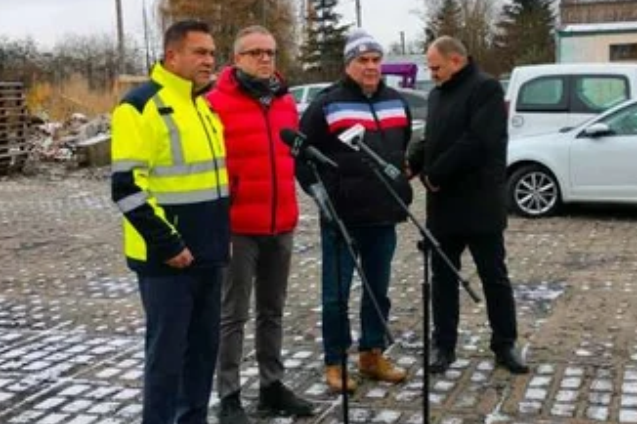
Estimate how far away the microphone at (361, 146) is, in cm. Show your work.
Edge pixels: (346, 129), (400, 176)
True span across the line of sight: about 28.9 cm
Span in pixels = sqrt((400 - 346)^2 + (176 - 129)^2) = 72 px
Focal length: about 1000 px
Distance = focal length * true span / span in pixels = 1000 * 28.9 / 72 = 401.4 cm
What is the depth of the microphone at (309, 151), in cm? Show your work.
Edge pixels: (284, 128), (333, 169)
True span across the line of sight: about 26.4 cm
Span in pixels = sqrt((333 - 284)^2 + (169 - 128)^2) = 64 px
Distance = focal length * true span / span in pixels = 1000 * 26.4 / 64 = 412.5 cm
